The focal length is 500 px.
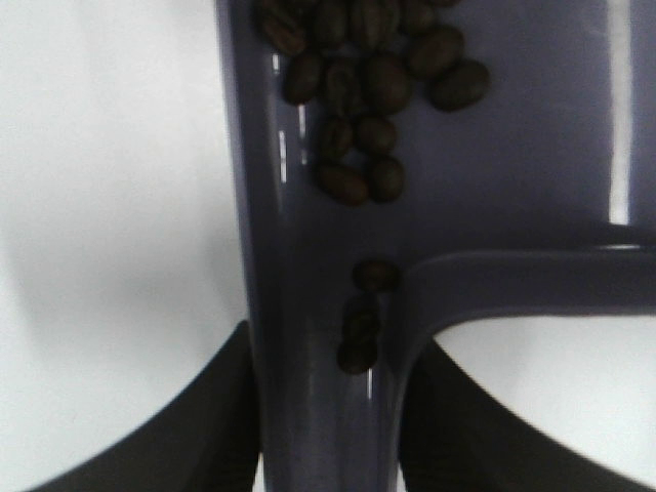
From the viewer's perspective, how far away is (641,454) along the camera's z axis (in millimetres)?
139

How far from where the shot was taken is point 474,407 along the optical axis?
81 mm

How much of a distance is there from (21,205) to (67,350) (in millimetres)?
40

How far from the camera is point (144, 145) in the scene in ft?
0.355

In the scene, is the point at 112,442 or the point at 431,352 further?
the point at 112,442

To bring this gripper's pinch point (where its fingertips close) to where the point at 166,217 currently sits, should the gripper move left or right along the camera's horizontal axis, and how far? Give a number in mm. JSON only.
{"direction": "left", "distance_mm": 36}

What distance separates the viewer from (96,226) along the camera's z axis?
11.7cm

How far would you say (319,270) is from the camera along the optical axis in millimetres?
118

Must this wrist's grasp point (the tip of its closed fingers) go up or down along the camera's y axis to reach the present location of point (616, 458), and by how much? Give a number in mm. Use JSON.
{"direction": "down", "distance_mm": 33}

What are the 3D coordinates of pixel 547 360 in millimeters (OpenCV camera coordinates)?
(55, 34, 128)

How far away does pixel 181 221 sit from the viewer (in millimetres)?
115

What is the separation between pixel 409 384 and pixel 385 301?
0.024 metres

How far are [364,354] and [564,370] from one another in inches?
2.08

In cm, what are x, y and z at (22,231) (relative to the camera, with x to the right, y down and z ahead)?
(-7.1, 0.2, 11.9)

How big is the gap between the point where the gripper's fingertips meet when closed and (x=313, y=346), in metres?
0.004

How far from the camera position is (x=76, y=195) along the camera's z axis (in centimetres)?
11.3

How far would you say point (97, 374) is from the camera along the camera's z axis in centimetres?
13.4

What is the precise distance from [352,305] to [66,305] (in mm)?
71

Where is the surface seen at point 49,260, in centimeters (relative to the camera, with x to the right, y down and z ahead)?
(-6.6, 0.9, 12.2)

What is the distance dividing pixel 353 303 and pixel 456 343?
29mm

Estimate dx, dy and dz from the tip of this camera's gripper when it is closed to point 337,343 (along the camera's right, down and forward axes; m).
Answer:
(0.003, -0.003, 0.002)

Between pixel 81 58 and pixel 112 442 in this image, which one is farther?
pixel 112 442

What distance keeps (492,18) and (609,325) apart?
79mm

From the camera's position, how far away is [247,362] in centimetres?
9.6
